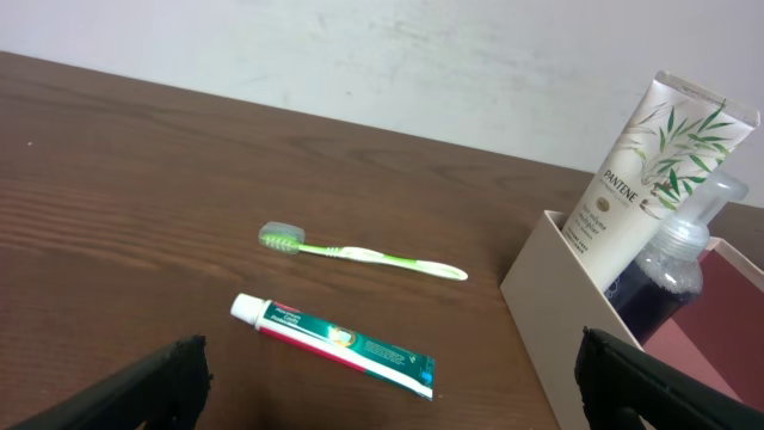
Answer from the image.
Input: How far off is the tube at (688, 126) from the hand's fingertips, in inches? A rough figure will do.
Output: Estimated at 9 inches.
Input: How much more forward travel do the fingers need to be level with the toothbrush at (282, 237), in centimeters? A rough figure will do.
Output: Around 22 centimeters forward.
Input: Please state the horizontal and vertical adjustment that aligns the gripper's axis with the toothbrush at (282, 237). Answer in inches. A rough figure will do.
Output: It's 3 inches left and 4 inches down.
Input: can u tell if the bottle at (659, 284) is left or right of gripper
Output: Right.
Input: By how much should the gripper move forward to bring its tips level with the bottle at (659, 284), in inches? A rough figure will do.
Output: That'd be 5 inches.
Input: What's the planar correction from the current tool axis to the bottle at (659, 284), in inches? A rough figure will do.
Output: Shift 7 inches right and 3 inches down.
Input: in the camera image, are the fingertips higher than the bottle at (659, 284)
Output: No.
